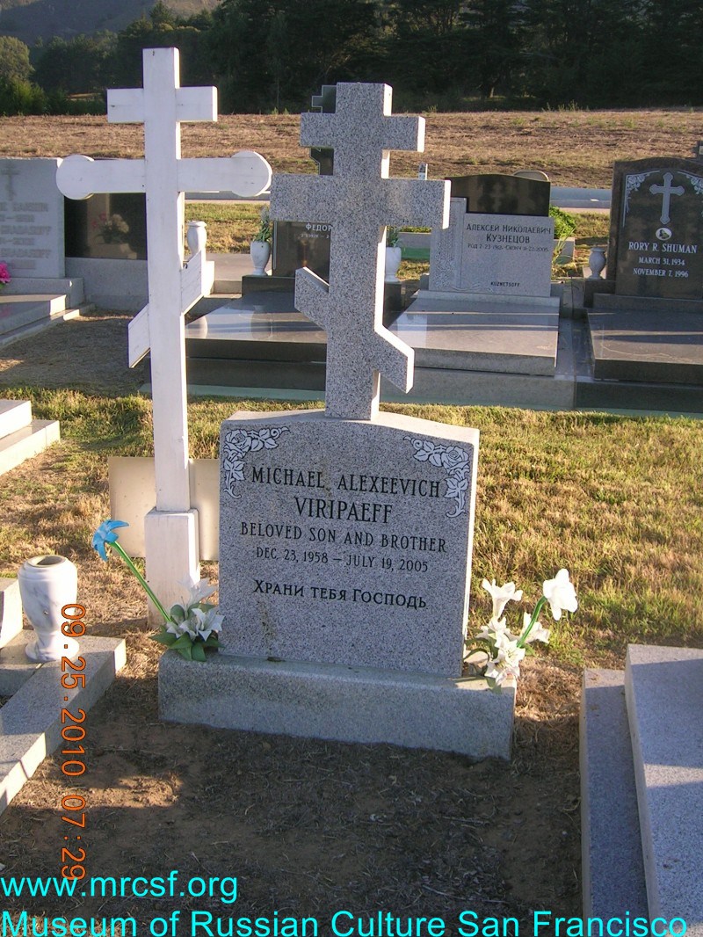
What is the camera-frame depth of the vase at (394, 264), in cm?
886.6
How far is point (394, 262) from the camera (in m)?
8.792
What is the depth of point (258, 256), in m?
8.915
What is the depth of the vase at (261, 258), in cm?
899.0
